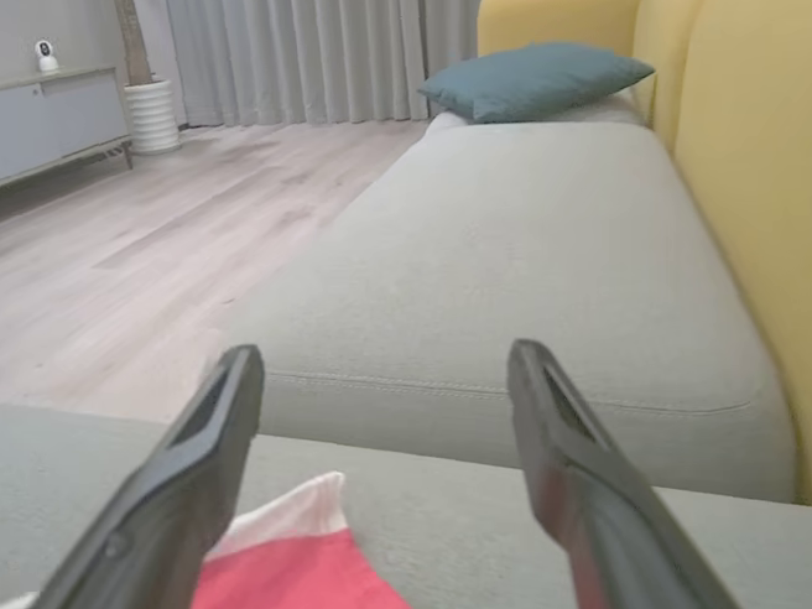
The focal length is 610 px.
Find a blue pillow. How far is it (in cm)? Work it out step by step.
Location: (510, 87)
Edges: (437, 103), (635, 59)
Span in the image = sqrt((635 - 437)**2 + (103 - 59)**2) = 203 px
True span ~ 50.8 cm
Depth = focal length * true span / span in the image = 610 * 50.8 / 203 = 152.7 cm
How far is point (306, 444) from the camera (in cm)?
44.0
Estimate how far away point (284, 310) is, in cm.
66.5
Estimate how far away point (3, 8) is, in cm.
267.6
